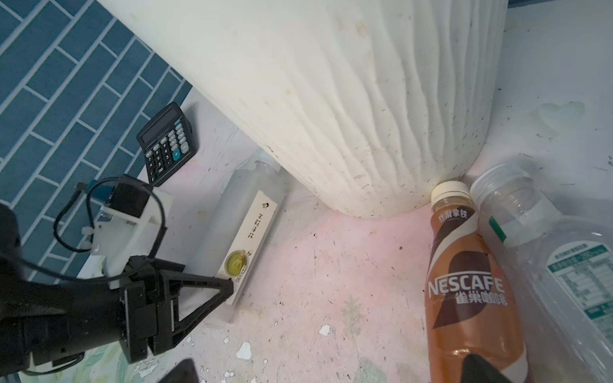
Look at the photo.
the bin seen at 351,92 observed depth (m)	0.147
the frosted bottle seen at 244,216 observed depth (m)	0.311
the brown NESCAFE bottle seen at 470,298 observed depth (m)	0.157
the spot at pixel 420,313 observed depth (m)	0.219
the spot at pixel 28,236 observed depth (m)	0.556
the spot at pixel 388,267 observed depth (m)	0.253
